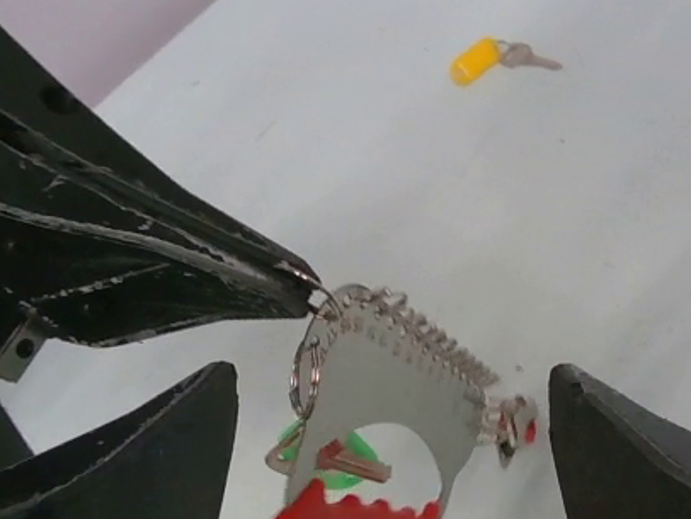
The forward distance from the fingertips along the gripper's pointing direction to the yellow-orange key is 0.411 m.
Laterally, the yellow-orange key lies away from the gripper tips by 0.070 m right.
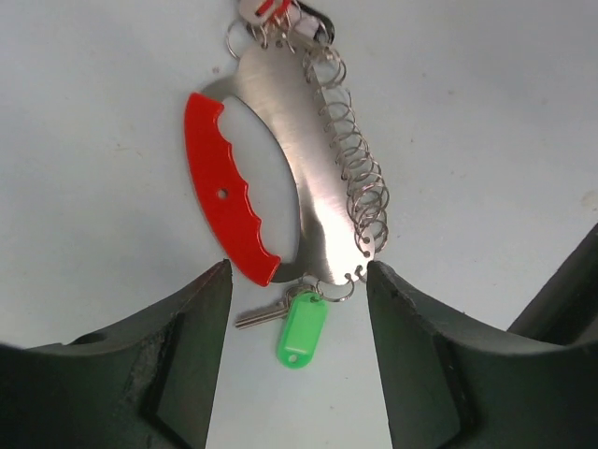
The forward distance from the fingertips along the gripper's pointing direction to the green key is 0.017 m.
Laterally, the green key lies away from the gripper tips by 0.006 m right.
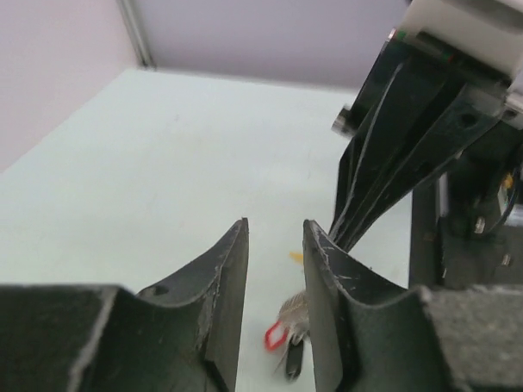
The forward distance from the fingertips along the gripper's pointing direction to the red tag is 0.032 m.
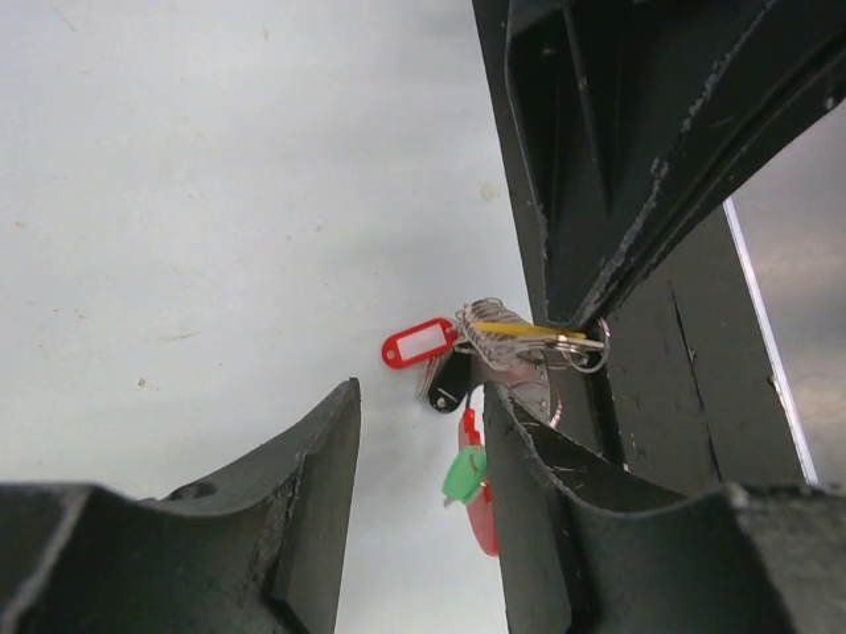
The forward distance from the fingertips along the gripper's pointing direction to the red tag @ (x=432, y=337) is 0.119 m.
